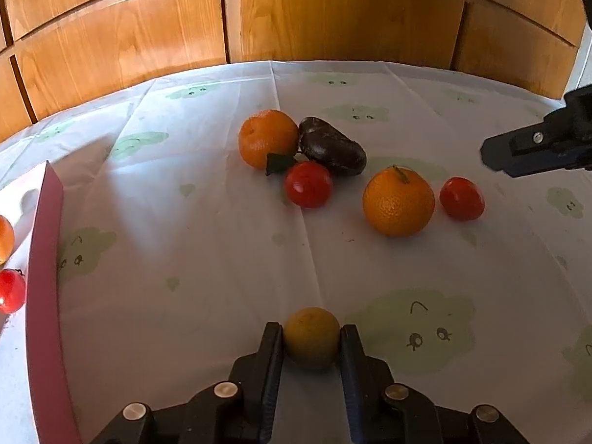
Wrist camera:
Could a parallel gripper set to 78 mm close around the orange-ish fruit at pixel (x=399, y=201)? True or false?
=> True
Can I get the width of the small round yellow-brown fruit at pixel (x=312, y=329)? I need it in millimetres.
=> About 21 mm
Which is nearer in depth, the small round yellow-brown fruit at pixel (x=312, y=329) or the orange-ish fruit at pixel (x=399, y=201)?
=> The small round yellow-brown fruit
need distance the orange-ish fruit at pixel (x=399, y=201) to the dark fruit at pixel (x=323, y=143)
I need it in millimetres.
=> About 61 mm
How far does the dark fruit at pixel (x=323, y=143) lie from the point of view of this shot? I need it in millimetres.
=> About 172 mm
